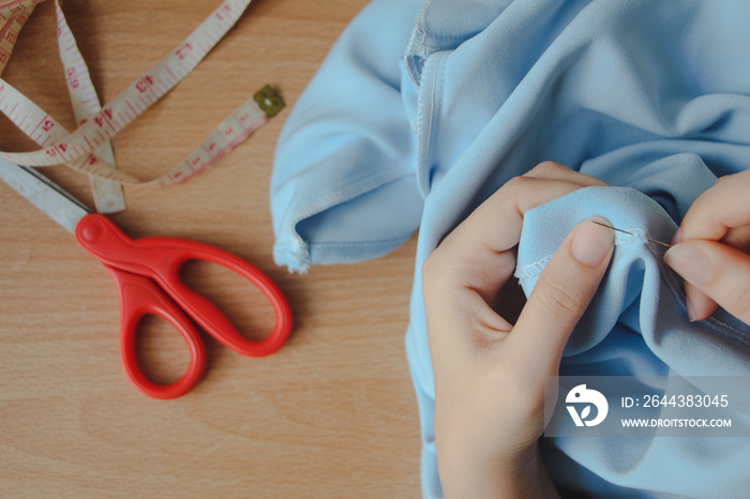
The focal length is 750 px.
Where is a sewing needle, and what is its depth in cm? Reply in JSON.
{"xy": [631, 233], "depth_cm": 26.5}
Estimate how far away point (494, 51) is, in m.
0.320
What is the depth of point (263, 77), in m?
0.422
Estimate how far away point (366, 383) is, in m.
0.403
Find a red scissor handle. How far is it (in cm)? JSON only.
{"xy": [168, 276], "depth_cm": 39.4}
